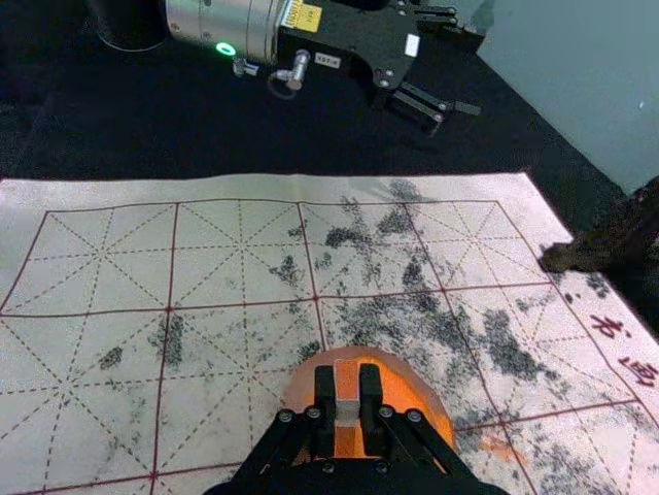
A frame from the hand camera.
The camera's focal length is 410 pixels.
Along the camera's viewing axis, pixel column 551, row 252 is 325 mm out.
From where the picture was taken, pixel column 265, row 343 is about 259 mm away.
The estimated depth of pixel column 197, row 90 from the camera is 460 mm.
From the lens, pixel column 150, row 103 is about 430 mm away.
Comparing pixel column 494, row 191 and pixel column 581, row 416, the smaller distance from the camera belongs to pixel column 581, row 416.
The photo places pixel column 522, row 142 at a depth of 474 mm.
